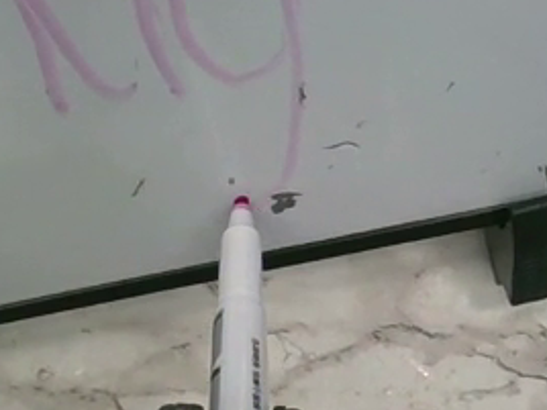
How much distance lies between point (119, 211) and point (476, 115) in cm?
7.2

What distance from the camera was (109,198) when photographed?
177 millimetres

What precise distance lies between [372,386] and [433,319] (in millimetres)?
23

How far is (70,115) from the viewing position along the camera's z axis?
0.162 meters

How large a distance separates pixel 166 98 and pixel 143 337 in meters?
0.083

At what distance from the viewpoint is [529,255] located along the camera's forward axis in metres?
0.195

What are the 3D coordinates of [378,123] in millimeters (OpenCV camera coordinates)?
(20, -15, 170)

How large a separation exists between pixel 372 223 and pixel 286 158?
27 mm

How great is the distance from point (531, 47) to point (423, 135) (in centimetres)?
2.5

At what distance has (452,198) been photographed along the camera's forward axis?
0.608ft

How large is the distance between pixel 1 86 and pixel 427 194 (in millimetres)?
85

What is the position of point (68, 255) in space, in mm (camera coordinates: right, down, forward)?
(-43, 11, 187)

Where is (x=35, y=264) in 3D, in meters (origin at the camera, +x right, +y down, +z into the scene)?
(-0.050, 0.013, 0.187)

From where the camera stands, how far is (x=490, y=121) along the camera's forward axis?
0.172 m

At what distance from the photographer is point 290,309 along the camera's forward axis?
226mm

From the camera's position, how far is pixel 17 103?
0.160 metres

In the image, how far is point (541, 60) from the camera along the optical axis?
0.534 ft

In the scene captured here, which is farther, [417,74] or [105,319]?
[105,319]

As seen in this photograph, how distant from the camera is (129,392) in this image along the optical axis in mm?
222
